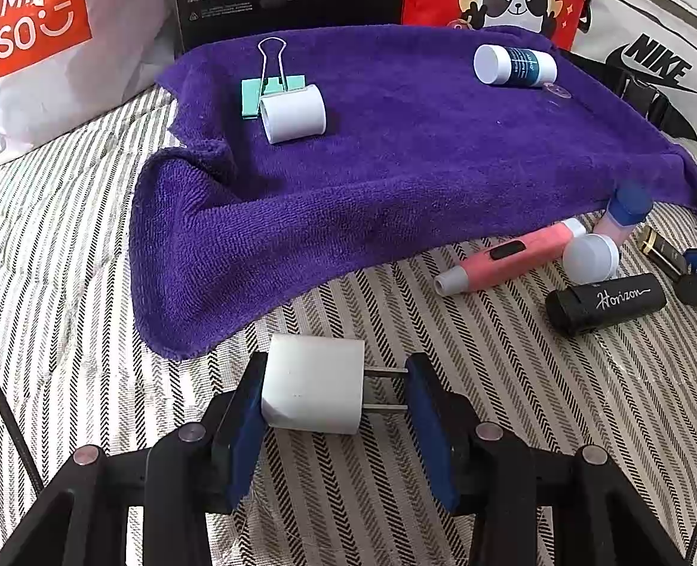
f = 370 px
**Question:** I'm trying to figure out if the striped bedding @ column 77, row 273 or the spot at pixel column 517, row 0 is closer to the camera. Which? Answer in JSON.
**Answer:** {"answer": "striped bedding @ column 77, row 273"}

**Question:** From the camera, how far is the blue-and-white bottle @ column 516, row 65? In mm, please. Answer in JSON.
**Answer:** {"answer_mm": 240}

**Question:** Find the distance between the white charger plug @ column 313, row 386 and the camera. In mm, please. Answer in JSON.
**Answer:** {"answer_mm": 100}

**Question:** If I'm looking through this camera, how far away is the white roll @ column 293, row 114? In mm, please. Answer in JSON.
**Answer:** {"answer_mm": 177}

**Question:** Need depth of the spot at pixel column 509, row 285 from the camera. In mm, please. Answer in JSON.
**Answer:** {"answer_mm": 150}

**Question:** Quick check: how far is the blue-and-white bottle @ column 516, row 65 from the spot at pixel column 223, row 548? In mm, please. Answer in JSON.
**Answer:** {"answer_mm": 352}

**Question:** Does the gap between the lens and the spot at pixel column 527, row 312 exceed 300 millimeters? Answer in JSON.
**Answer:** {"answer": false}

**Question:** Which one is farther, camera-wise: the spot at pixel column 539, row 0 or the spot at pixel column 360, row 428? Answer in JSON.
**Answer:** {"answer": "spot at pixel column 539, row 0"}

